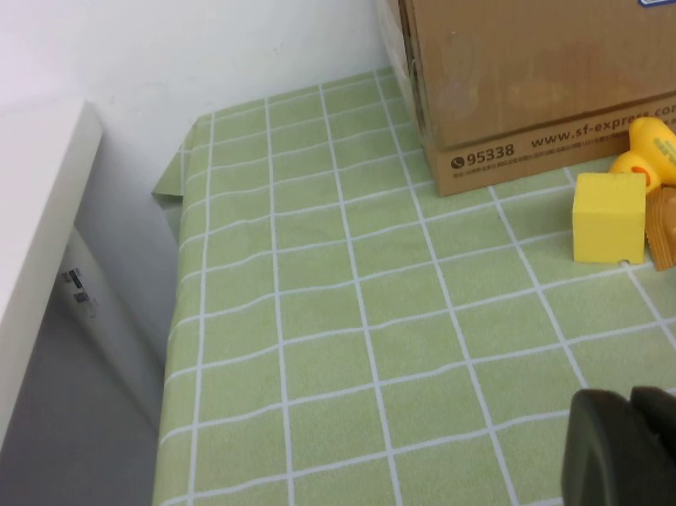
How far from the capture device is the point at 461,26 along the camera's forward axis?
0.390m

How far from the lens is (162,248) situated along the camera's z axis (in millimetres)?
759

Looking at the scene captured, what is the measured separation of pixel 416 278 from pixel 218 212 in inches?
6.76

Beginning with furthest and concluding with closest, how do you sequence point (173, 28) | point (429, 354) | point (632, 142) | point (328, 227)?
point (173, 28) → point (328, 227) → point (632, 142) → point (429, 354)

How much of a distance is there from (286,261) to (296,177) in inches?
3.81

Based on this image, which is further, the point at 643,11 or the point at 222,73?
the point at 222,73

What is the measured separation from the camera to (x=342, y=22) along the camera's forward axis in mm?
617

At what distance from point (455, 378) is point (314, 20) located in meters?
0.374

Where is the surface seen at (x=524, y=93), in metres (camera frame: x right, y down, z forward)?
(0.111, -0.095, 0.423)

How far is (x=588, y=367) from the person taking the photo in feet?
1.145

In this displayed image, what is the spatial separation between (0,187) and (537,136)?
0.408 metres

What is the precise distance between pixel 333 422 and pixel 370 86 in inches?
13.81

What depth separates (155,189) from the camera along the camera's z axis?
0.701 meters

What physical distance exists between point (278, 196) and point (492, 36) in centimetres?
19.5

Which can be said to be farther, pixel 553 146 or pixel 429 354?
pixel 553 146

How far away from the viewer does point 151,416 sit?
0.876m

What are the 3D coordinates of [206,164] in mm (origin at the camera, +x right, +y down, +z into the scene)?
(-106, -72, 577)

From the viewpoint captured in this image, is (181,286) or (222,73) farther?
(222,73)

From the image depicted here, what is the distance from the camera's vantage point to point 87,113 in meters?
0.637

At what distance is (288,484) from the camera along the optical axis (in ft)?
1.104

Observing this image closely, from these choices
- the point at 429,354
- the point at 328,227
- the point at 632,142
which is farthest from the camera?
the point at 328,227

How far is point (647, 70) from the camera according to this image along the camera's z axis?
42.4 centimetres

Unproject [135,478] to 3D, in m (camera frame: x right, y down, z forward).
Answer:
(-0.288, 0.322, 1.013)
